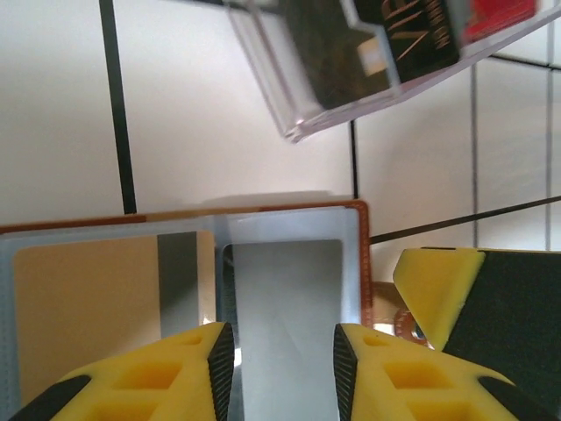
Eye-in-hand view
Question: From the gripper, is the wallet at pixel column 361, row 263 toward the left or right edge of the image?
Answer: Right.

Question: Image-space vertical direction needed to move the wallet at pixel column 361, row 263 onto the box at pixel column 289, row 96: up or down?
Answer: Up.

Question: If the gripper were moved 1.8 inches forward, would its fingertips stop short of the wallet at pixel column 361, row 263? True or false?
Answer: True.

Question: Determine whether a 1 inch forward translation of the gripper moves the fingertips beyond the point level with the box at pixel column 289, row 96. True or false?
Answer: False.

